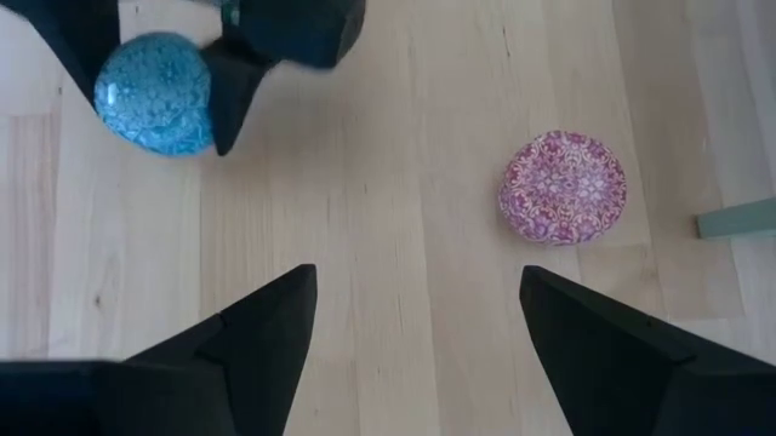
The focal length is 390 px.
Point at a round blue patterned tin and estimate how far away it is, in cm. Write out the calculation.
Position in the image: (152, 89)
Edges: (94, 97), (208, 92)
Size in pixels = √((208 − 94)² + (97 − 92)²) = 114 px
True size ≈ 5.2 cm
Distance from the camera = focal length × true size ÷ size in pixels = 390 × 5.2 ÷ 114 = 17.8 cm
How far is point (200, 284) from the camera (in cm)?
24.2
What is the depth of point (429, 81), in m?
0.26
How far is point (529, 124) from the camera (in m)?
0.25
